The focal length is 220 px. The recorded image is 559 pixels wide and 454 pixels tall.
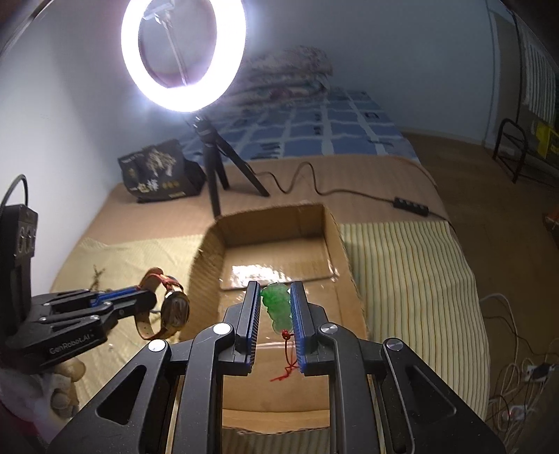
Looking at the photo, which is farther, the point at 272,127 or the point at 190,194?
the point at 272,127

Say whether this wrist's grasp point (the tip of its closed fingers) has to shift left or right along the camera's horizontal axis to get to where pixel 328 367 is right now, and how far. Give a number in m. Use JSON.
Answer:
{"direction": "right", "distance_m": 0.017}

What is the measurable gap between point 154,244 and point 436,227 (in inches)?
20.44

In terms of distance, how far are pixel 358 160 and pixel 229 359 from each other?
494 millimetres

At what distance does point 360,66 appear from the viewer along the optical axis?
1023 millimetres

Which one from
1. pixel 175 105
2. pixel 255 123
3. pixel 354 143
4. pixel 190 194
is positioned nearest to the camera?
pixel 175 105

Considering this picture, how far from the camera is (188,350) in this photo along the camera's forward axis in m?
0.065

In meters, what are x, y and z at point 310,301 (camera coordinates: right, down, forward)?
(0.042, 0.084, 0.249)

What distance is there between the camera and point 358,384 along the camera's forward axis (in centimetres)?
4.6

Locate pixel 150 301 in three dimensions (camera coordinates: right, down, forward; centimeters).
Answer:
(-10.8, 6.0, 15.6)

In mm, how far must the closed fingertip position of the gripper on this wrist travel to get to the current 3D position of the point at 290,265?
161

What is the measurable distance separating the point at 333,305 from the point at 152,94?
432 mm

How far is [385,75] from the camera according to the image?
39.97 inches

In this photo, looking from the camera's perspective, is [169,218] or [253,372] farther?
[169,218]

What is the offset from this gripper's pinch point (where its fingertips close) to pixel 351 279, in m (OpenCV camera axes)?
(0.073, 0.010, 0.069)

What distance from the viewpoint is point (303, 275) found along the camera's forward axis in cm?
27.6

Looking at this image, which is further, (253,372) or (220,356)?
(253,372)

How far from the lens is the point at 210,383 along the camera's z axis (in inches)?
1.87

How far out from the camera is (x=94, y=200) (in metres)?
0.545

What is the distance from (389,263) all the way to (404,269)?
23mm

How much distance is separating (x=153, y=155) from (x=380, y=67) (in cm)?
145.3

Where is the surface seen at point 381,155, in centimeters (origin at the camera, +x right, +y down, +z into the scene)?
(26.3, -18.8, 46.3)

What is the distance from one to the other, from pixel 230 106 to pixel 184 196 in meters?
0.742

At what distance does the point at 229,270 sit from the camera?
303 millimetres

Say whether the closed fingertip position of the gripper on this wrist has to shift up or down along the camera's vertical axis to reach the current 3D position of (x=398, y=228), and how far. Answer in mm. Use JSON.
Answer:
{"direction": "up", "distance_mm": 41}

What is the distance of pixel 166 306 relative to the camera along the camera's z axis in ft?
0.449

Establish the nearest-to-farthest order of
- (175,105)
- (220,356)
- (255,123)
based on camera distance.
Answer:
1. (220,356)
2. (175,105)
3. (255,123)
